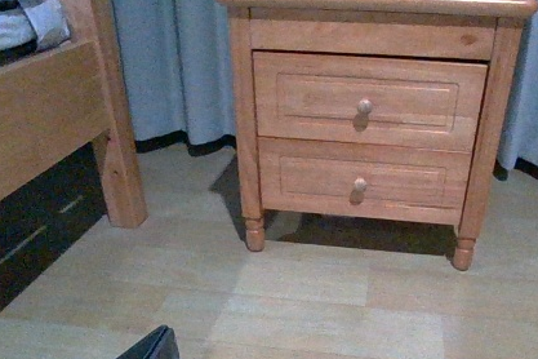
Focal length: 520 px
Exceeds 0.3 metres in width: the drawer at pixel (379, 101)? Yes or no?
no
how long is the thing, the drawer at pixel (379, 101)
0.361 metres
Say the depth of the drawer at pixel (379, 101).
0.829 metres
